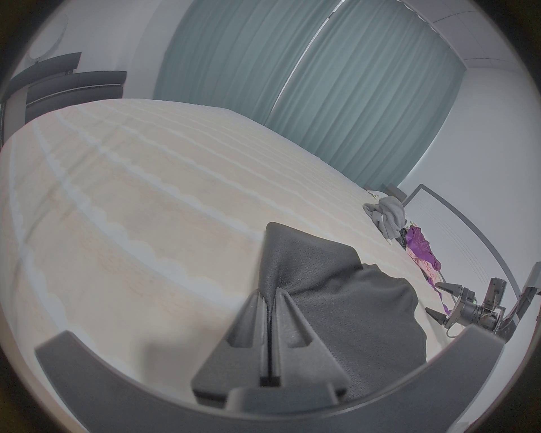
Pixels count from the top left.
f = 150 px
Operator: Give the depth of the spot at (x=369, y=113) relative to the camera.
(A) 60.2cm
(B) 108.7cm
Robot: (B)
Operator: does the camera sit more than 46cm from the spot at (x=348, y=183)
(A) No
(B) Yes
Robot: (B)
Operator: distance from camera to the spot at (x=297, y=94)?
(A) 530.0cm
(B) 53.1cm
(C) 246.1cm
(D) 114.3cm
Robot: (D)
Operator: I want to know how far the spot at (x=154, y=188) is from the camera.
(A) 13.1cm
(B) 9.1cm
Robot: (A)
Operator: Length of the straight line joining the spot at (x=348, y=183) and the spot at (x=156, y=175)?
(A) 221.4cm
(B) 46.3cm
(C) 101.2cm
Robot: (C)
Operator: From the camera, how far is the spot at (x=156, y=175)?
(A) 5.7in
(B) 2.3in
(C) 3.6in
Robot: (A)
